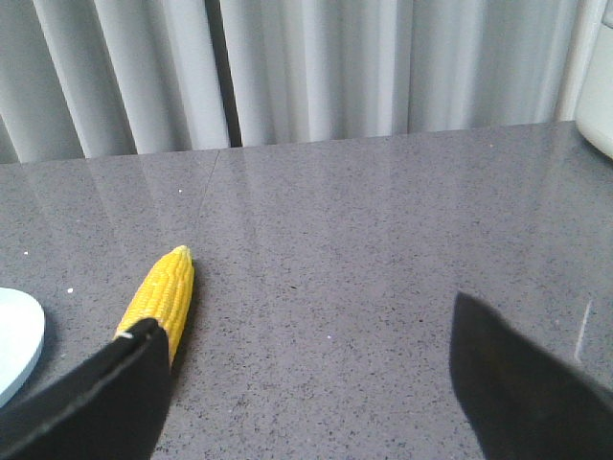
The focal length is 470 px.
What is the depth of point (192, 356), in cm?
40.3
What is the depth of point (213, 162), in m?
0.731
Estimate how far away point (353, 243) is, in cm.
52.4
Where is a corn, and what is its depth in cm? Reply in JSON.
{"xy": [163, 297], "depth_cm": 40.2}
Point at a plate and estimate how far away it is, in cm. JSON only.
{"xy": [22, 316], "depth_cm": 43.9}
